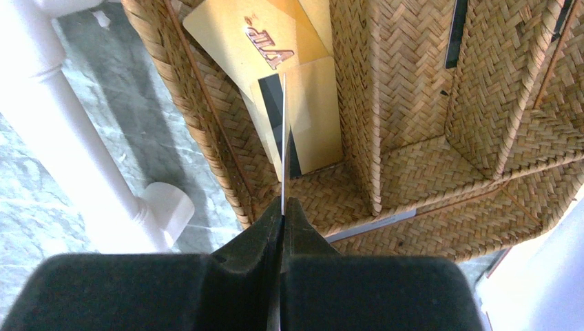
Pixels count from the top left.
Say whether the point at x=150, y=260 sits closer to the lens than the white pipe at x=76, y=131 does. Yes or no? Yes
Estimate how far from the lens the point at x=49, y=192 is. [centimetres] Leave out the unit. 20.3
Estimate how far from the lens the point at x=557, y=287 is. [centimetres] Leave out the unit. 36.4
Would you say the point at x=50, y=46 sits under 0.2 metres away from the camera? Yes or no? Yes
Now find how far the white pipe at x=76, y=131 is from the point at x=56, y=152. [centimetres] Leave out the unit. 1.3
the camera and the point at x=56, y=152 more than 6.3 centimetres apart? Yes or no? Yes
